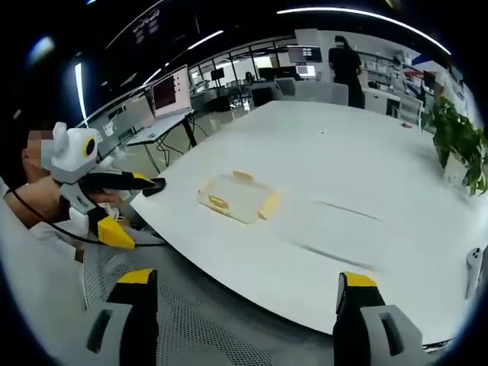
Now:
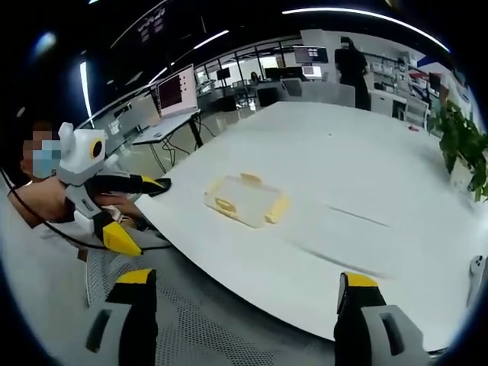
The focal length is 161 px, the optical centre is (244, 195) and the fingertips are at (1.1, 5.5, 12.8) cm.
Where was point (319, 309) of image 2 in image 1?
[315, 303]
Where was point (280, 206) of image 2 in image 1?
[272, 202]
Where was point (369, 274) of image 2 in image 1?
[362, 267]
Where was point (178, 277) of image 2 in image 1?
[174, 274]
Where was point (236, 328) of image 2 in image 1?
[234, 325]
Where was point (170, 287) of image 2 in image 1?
[165, 284]
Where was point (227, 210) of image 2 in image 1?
[220, 207]
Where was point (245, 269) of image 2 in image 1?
[240, 265]
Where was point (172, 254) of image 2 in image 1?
[168, 252]
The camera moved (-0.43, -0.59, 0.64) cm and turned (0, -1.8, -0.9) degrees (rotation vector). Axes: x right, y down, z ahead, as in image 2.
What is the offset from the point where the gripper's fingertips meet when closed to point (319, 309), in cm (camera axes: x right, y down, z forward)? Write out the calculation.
Same point in image 1: (315, 303)
Lens distortion: too large to triangulate
Estimated depth ≈ 16.6 cm
Right of the camera ≈ 10.4 cm
Down from the camera ≈ 16.1 cm
Offset = (right, down, depth) - fingertips = (10.4, 16.1, 16.6) - (1.1, 5.5, 12.8) = (9.3, 10.6, 3.8) cm
Between the fingers? no
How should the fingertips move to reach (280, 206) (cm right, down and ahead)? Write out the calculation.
Same point in image 1: (272, 202)
Lens distortion: small
With the camera's turn undone = (272, 202) rotated by (0, 1.8, 0.9) degrees = (277, 203)
Shift in x = 277 - 280 = -3 px, too small to triangulate
Estimated depth ≈ 32.4 cm
Right of the camera = (x - centre x) · depth / focal length = (280 - 244) · 32.4 / 161 = 7.2 cm
Down from the camera = (y - centre y) · depth / focal length = (206 - 195) · 32.4 / 161 = 2.2 cm
Offset = (right, down, depth) - fingertips = (7.2, 2.2, 32.4) - (1.1, 5.5, 12.8) = (6.1, -3.3, 19.6) cm
Between the fingers? no
